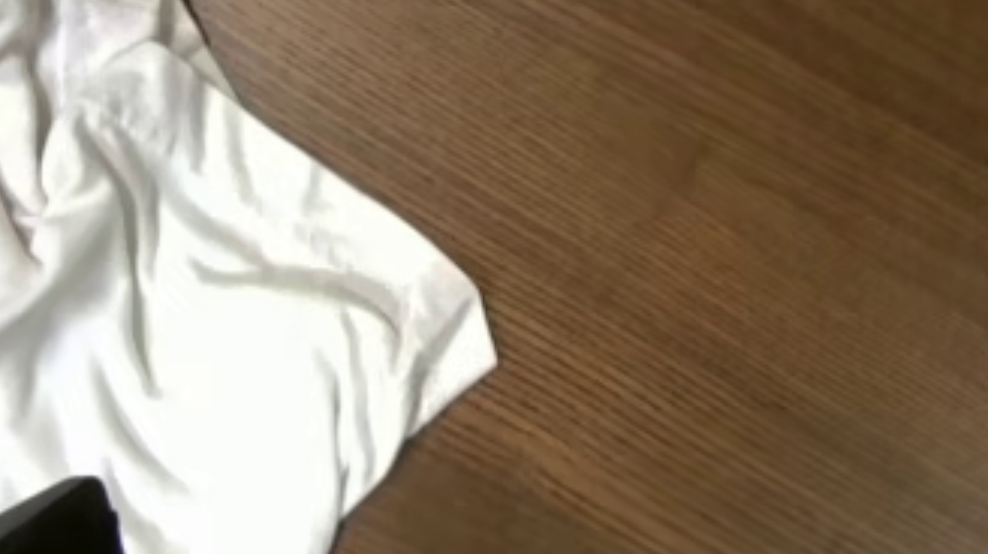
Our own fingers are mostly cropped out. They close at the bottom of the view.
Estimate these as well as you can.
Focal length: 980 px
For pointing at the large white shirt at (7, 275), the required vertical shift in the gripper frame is down.
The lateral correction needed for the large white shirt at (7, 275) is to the left.
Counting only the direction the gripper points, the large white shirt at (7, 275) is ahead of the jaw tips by 11.4 centimeters.
